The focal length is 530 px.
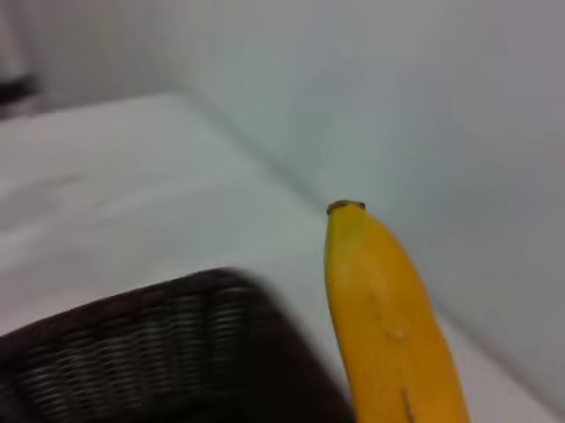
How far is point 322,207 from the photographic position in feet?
2.439

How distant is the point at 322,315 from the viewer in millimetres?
611

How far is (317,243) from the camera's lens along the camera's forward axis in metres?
0.708

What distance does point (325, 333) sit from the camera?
591 mm

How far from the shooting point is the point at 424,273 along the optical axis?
2.023 feet
